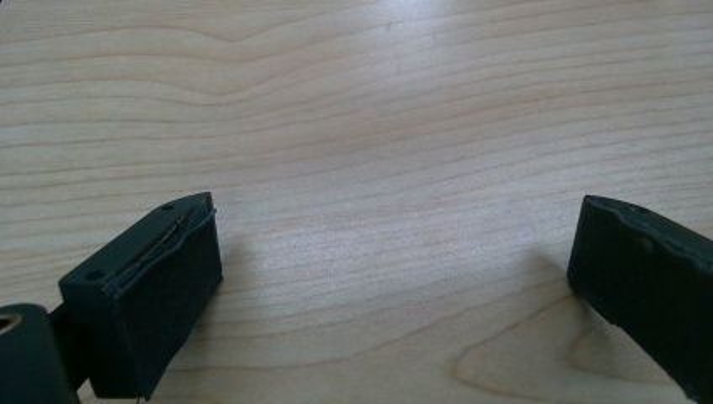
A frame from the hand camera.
farthest of the spot at x=93, y=201 and the spot at x=480, y=58: The spot at x=480, y=58
depth reading for the spot at x=211, y=59: 13.0 cm
the spot at x=513, y=152 range from camera: 11.4 cm
depth of the spot at x=293, y=253: 10.2 cm
the spot at x=671, y=261 z distance from camera: 6.1 cm
the spot at x=414, y=175 observed depth: 11.1 cm
the spot at x=211, y=59 to the spot at x=293, y=253 dist: 7.9 cm
